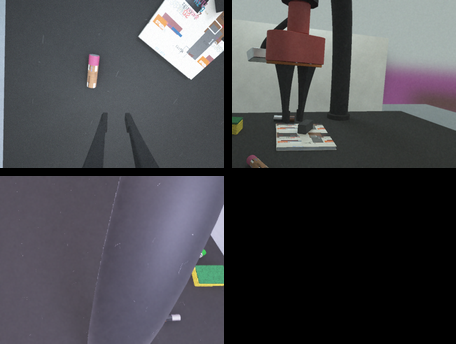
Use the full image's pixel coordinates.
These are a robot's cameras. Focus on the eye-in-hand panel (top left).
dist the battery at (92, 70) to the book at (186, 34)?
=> ~18.7 cm
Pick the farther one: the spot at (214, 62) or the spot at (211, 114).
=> the spot at (211, 114)
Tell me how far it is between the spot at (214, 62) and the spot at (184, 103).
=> ~11.1 cm
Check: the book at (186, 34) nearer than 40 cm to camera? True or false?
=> true
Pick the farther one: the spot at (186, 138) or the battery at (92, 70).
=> the spot at (186, 138)
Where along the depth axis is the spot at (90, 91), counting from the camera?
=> ~24.6 cm
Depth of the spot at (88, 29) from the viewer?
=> ~19.0 cm
